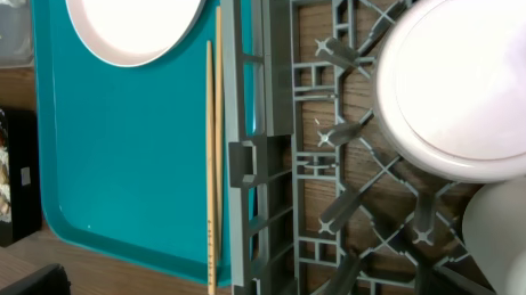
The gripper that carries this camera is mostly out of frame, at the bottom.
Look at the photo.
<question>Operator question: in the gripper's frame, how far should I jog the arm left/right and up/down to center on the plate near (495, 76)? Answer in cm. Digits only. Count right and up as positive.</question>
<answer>(+11.6, +3.1)</answer>
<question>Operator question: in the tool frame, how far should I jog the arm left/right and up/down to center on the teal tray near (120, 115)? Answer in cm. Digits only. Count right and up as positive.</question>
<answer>(-14.0, -6.4)</answer>
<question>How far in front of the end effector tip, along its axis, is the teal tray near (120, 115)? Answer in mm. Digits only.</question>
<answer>315</answer>
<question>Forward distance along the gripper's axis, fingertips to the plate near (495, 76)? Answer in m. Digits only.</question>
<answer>0.098</answer>
